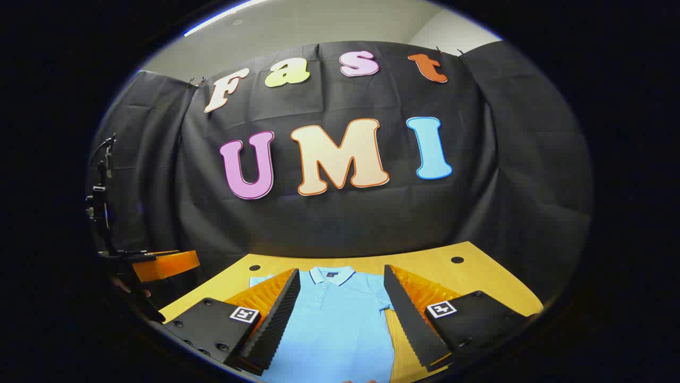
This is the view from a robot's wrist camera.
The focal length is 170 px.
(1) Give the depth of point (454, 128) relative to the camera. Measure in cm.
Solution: 58.5 cm
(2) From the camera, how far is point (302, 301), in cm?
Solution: 40.1 cm
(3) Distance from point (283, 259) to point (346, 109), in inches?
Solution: 30.4 in
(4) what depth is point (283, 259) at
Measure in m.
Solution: 0.677 m
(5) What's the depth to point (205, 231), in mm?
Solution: 626 mm
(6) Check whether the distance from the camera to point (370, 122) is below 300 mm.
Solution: No
